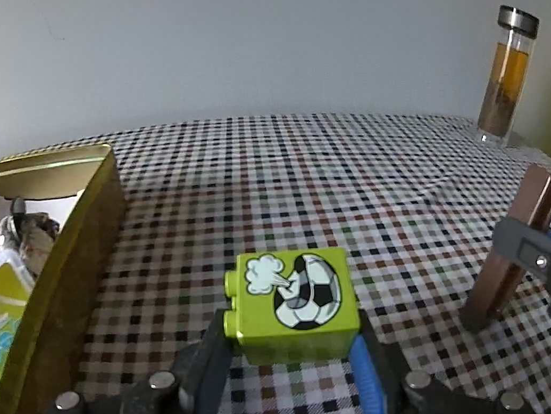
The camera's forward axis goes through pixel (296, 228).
Estimate where the comb is relative to the camera in 3D, returning x, y, z in inches with axes x right, y down, z forward.
(4.2, 1.0, 5.8)
